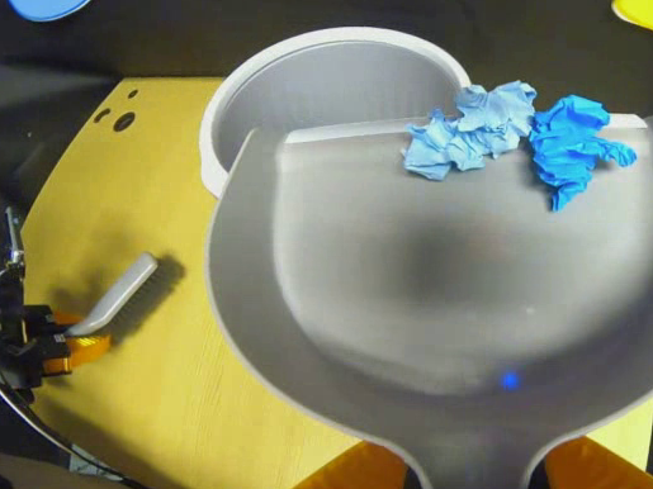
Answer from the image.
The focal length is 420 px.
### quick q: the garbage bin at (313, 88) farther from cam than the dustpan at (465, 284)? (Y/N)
Y

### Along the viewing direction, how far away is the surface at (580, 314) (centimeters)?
It's 14.0 cm away.

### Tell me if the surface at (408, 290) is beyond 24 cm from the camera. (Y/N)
N

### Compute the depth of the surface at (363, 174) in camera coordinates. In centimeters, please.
The camera is 19.3 cm from the surface at (363, 174).

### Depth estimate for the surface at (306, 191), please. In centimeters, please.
20.1 cm from the camera.

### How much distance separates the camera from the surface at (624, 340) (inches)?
Depth: 4.9 in.

